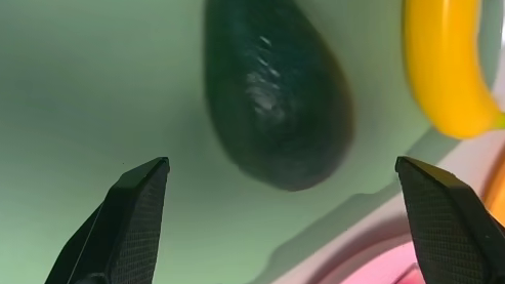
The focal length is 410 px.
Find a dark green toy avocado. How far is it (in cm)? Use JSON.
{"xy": [278, 102], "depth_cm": 15.2}
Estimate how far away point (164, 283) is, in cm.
21.6
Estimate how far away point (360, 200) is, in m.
0.250
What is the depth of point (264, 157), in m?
0.160
